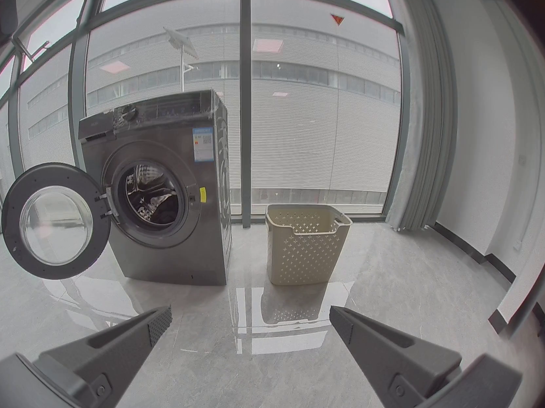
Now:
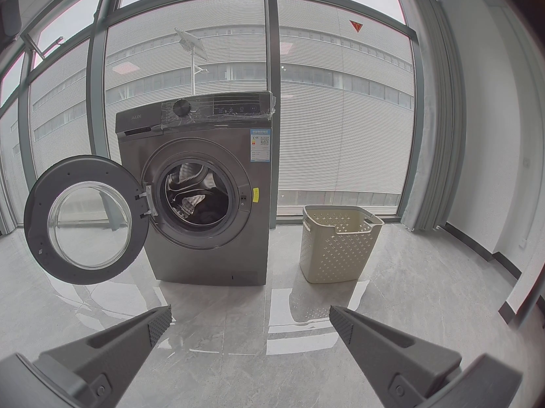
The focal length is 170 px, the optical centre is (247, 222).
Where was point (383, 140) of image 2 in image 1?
[365, 136]
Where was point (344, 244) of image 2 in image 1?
[305, 245]
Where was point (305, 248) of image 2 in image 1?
[268, 249]
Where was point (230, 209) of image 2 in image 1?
[181, 209]
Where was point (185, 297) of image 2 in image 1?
[149, 295]
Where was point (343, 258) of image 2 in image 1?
[306, 259]
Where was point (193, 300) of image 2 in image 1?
[156, 298]
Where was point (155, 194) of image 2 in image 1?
[114, 195]
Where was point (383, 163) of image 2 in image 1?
[365, 160]
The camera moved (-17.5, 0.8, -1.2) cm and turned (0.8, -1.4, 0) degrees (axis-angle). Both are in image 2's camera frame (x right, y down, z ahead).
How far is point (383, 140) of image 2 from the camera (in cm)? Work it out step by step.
Same point in image 1: (365, 136)
Lens distortion: too large to triangulate
Depth ≈ 115.9 cm
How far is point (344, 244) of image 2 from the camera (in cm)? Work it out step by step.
Same point in image 1: (305, 245)
Lens distortion: too large to triangulate
Depth ≈ 70.7 cm
